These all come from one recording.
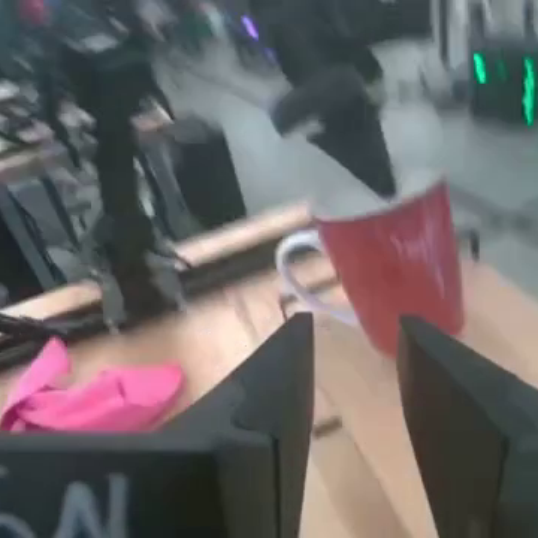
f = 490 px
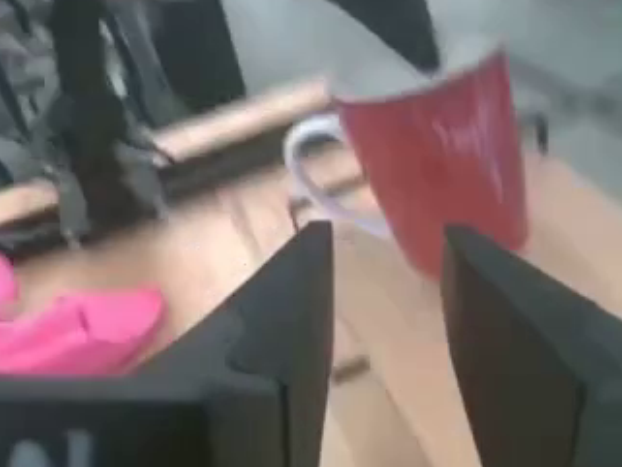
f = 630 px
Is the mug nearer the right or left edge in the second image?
right
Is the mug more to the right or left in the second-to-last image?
right
